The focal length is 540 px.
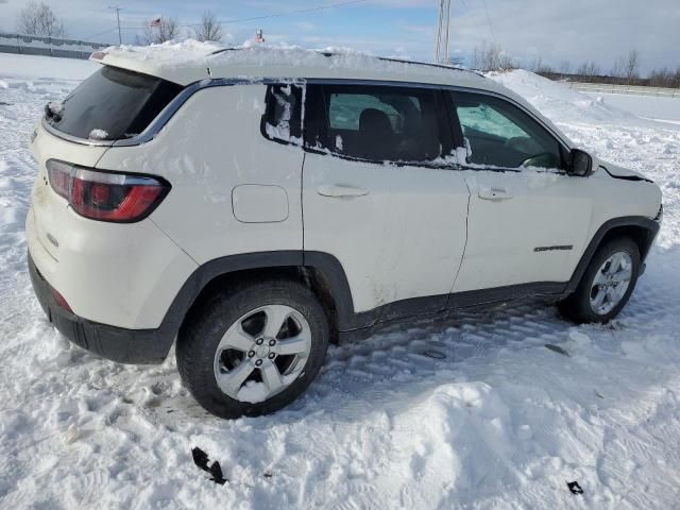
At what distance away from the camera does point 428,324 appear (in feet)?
13.5

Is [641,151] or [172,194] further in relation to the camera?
[641,151]

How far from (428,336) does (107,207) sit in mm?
2415

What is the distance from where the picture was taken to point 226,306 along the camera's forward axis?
8.76 feet

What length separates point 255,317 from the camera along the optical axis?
9.42 ft

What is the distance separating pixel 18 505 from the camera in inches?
89.1

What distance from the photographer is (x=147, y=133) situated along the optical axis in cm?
243

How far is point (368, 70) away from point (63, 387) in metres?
2.44

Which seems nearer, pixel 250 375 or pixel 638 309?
pixel 250 375

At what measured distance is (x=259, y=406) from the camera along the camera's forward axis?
9.61 feet

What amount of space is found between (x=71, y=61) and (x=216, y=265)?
47553mm

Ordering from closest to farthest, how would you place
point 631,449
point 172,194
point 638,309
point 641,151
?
point 172,194 < point 631,449 < point 638,309 < point 641,151

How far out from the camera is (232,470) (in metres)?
2.49

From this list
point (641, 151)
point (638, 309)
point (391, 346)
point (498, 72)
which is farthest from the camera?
point (498, 72)

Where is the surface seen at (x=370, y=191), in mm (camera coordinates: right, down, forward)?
(161, -337, 2900)

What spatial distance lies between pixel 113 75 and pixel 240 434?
6.46 ft

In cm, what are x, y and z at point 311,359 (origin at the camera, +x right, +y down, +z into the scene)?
(-16, 58, 301)

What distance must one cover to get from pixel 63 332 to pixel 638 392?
330 cm

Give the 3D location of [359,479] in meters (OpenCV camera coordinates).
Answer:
(0.09, 1.04, 2.52)

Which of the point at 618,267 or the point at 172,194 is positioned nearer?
the point at 172,194

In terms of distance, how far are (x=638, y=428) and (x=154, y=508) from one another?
8.38 ft

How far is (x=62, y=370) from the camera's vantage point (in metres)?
3.15

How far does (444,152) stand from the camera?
3273 mm
